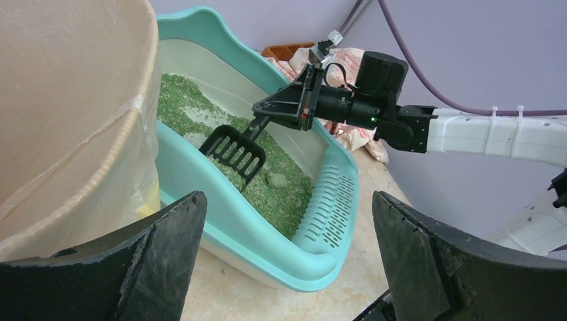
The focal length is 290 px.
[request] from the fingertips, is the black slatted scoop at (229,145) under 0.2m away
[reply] Nope.
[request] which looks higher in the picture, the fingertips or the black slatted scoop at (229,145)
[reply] The black slatted scoop at (229,145).
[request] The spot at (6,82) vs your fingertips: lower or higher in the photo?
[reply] Higher.
